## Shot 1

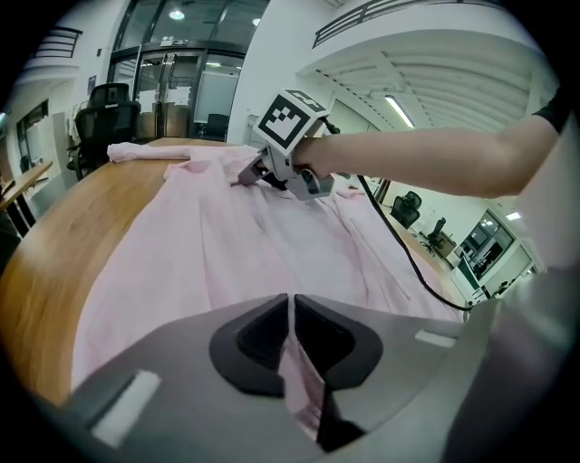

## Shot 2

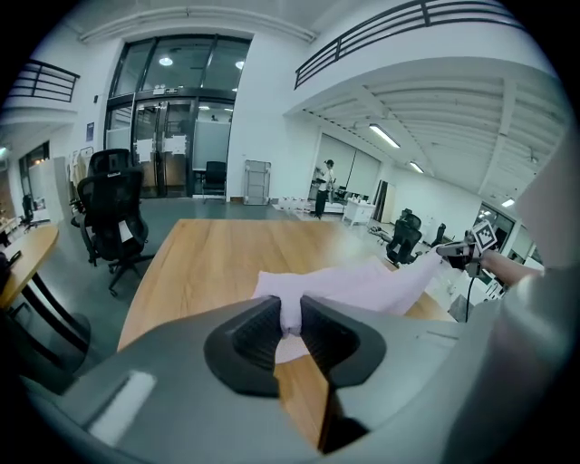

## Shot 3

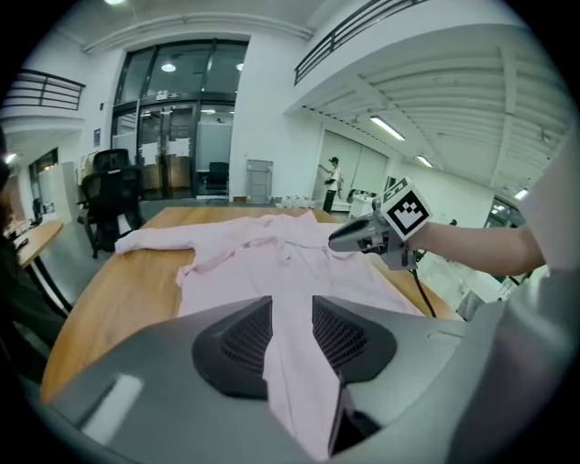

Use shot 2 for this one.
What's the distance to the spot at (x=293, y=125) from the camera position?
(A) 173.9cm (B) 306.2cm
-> B
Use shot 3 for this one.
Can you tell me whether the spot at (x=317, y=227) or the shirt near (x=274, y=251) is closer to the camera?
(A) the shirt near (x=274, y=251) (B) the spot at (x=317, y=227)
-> A
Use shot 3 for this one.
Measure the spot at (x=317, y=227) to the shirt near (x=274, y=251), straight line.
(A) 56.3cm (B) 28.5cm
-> B
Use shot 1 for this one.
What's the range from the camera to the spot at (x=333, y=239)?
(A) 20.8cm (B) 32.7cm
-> A
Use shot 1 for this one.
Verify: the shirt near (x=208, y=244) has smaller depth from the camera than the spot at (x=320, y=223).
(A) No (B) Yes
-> B
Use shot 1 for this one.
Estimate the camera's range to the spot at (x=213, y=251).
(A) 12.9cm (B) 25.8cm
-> A
